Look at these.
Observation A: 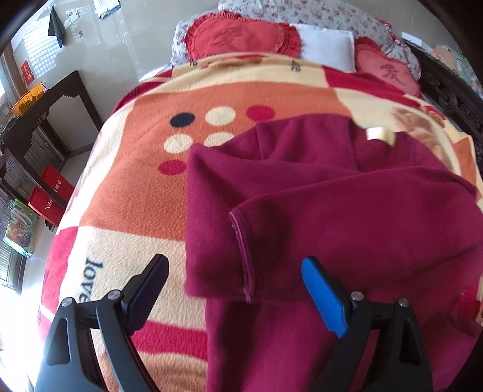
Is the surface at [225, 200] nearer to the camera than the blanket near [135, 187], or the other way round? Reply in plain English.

Looks like the surface at [225, 200].

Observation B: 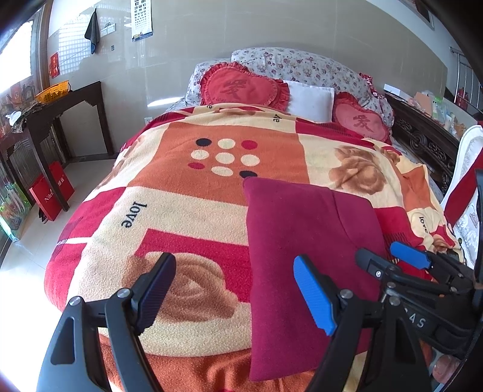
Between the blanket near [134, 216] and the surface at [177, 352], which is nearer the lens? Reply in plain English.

The surface at [177, 352] is nearer the lens.

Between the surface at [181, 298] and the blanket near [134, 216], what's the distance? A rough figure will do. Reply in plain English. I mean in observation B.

150 mm

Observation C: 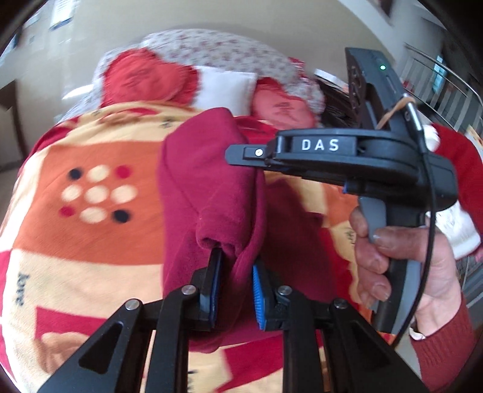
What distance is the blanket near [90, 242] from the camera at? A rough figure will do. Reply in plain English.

The blanket near [90, 242] sits about 214 mm away.

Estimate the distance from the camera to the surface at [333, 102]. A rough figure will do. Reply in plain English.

1035 mm from the camera.

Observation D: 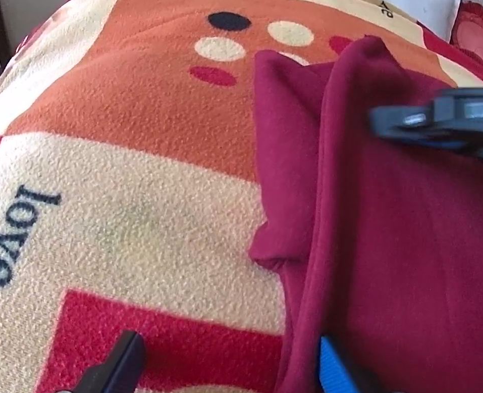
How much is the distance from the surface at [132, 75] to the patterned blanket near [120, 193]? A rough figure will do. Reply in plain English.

~96 mm

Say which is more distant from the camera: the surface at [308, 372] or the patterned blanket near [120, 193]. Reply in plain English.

Probably the patterned blanket near [120, 193].

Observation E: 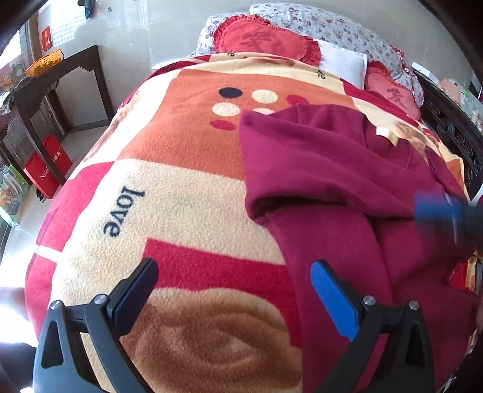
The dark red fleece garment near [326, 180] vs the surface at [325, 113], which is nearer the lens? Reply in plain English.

The dark red fleece garment near [326, 180] is closest.

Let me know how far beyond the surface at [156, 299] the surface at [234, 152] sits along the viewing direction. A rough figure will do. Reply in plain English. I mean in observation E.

Depth difference is 85 mm.

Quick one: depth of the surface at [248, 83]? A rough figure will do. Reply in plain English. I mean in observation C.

About 736 mm from the camera.

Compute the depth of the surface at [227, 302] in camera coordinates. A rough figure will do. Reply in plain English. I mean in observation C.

Depth: 97 mm.

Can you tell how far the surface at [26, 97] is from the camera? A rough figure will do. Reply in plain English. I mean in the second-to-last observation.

Maybe 184 mm.

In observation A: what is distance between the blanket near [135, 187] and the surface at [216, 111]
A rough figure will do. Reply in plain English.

Around 137 mm, point to point.

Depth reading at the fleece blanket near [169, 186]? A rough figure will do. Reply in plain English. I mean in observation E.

About 170 mm from the camera.

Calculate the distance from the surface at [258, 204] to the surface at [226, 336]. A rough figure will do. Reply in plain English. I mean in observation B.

Around 161 mm, point to point.

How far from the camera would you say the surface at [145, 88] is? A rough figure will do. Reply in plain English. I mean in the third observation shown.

544 mm.

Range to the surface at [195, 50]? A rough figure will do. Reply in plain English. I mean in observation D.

The surface at [195, 50] sits about 222 mm away.

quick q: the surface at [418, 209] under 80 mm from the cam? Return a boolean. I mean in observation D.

false

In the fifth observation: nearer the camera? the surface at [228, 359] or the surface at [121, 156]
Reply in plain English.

Closer: the surface at [228, 359]

